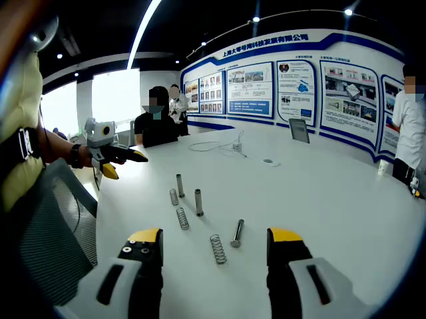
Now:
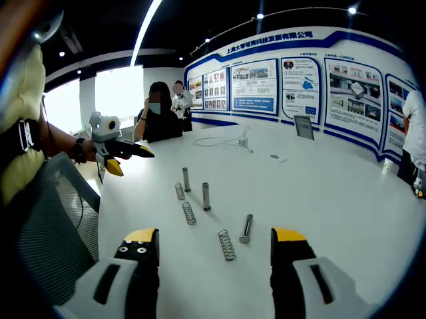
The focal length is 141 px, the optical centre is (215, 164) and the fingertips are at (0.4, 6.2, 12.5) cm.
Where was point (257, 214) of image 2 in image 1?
[248, 218]
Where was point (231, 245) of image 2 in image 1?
[222, 249]
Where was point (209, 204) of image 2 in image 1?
[201, 209]
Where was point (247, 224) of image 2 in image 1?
[238, 229]
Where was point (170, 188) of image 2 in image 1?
[164, 193]
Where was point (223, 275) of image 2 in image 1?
[215, 278]
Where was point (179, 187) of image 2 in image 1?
[173, 193]
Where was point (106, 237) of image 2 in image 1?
[104, 241]
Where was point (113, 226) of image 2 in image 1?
[110, 231]
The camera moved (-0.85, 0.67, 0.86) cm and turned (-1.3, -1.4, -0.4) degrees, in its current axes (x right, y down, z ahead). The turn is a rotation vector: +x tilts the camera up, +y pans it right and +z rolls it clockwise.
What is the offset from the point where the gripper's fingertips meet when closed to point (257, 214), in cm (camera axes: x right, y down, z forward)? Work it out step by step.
In image 1: (248, 218)
Lens distortion: small
With the camera's turn undone = (248, 218) rotated by (1.3, 1.4, 0.4) degrees = (251, 215)
Shift in x = 251 - 257 = -6 px, too small to triangulate
Estimated depth: about 24.7 cm
Right of the camera: about 7.9 cm
Down from the camera: about 9.5 cm
From the fingertips = (right, down, depth) - fingertips = (7.9, 9.5, 24.7) - (0.4, 6.2, 12.5) = (7.5, 3.3, 12.2) cm
Between the fingers? no
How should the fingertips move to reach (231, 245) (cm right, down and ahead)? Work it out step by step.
In image 1: (222, 249)
Lens distortion: too large to triangulate
Estimated depth: about 18.4 cm
Right of the camera: about 2.4 cm
Down from the camera: about 12.2 cm
From the fingertips = (right, down, depth) - fingertips = (2.4, 12.2, 18.4) - (0.4, 6.2, 12.5) = (2.0, 6.0, 5.9) cm
Between the fingers? no
